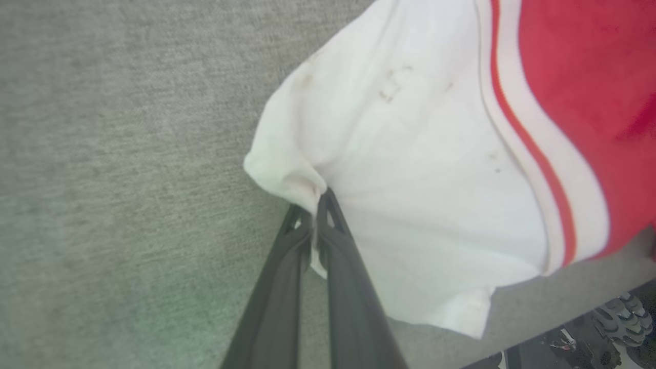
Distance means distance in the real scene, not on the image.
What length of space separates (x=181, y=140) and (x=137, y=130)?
1.4 centimetres

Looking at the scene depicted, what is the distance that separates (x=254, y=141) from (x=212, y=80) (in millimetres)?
24

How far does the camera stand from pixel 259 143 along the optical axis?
0.287ft

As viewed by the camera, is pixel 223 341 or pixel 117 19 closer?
pixel 117 19

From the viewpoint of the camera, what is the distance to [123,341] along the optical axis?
93mm

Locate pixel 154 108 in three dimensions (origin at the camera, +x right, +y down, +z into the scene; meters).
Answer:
(-0.056, -0.022, 0.081)

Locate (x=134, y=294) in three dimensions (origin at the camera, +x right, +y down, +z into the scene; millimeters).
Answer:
(-72, 45, 91)

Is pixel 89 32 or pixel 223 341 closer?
pixel 89 32

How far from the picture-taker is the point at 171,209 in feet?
0.284

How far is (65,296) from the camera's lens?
0.286ft

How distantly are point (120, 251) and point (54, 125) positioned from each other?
4.7 centimetres

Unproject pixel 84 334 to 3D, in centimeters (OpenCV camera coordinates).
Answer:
(-9.3, 6.1, 9.0)

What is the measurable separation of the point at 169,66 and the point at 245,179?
0.143 ft

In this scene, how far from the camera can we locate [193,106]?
0.082 meters

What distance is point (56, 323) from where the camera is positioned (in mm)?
88

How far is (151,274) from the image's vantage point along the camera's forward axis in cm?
9.0

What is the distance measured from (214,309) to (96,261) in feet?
0.150

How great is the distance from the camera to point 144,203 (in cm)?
8.5

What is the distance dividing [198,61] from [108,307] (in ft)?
0.318

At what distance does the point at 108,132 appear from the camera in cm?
8.0
